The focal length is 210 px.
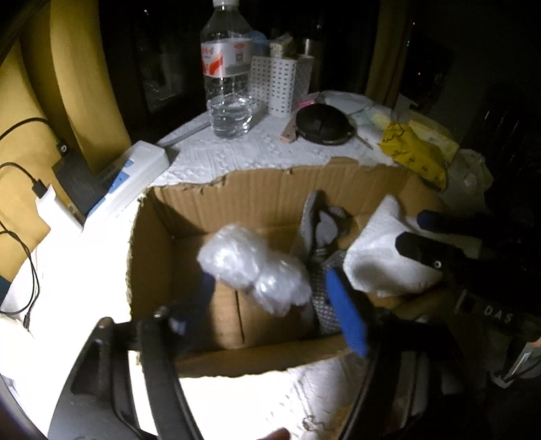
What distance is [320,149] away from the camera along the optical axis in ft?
0.962

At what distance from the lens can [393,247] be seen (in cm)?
14.6

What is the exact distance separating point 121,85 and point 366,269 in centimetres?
38.0

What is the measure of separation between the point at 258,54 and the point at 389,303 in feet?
1.300

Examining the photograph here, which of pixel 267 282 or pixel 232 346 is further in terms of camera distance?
pixel 232 346

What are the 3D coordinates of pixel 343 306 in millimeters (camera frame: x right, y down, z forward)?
(35, 41, 87)

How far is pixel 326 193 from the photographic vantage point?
0.600 feet

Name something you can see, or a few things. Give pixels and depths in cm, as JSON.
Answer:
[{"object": "dotted grey shoe", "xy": [321, 234], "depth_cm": 16.2}, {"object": "white table cover", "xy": [237, 152], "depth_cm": 27.7}]

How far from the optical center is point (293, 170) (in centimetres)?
15.8

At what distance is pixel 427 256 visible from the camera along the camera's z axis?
105 millimetres

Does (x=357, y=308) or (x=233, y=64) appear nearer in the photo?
(x=357, y=308)

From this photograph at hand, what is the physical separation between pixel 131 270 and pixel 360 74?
0.839 metres

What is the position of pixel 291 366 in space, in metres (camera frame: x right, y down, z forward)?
(0.011, 0.070, 0.079)

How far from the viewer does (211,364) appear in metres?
0.090

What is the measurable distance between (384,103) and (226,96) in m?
0.768

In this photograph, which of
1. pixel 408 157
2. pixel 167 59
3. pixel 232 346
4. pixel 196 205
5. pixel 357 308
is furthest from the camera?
pixel 167 59

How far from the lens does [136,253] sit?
0.114 m

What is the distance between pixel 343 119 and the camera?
0.943ft
